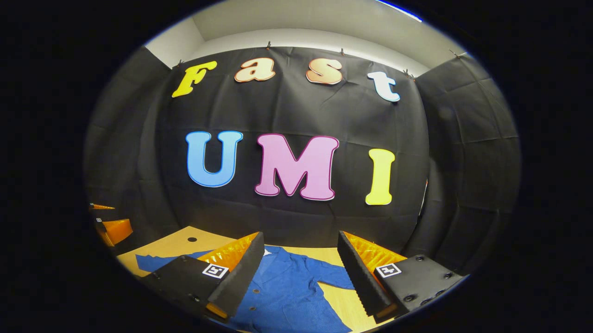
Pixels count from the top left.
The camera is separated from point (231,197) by 66 cm.
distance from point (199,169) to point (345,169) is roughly 72 cm
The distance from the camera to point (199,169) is 64 cm.
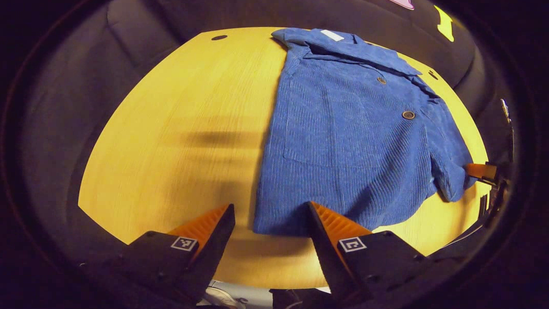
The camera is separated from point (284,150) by 17 cm.
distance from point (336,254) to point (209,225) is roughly 8 cm
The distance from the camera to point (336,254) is 7 cm.
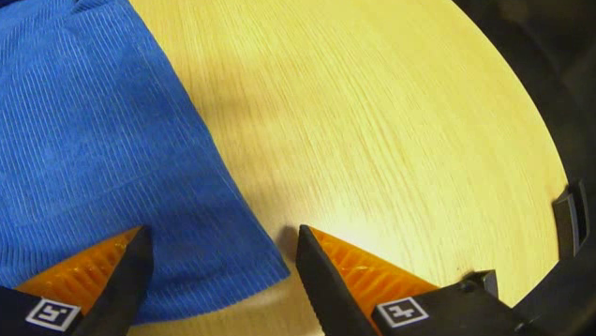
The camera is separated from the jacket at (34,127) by 13 cm.
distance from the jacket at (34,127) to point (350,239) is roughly 20 cm
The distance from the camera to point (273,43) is 19 cm.
